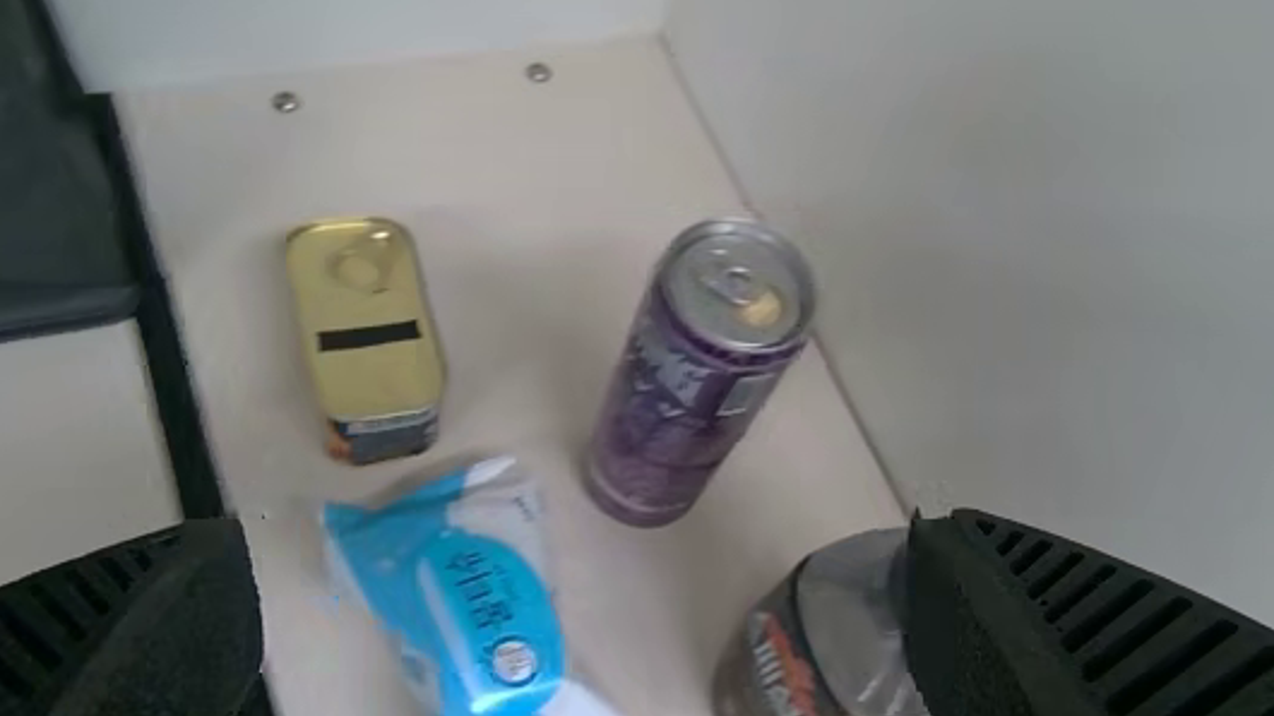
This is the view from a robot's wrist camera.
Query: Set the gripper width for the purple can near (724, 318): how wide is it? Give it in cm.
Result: Roughly 5.3 cm.
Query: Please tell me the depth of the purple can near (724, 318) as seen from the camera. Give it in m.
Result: Roughly 0.309 m.
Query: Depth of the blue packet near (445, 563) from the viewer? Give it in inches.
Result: Roughly 13.8 in.
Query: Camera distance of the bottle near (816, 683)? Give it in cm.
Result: Roughly 31.1 cm.
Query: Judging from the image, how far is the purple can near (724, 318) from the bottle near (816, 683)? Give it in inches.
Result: Roughly 4.9 in.
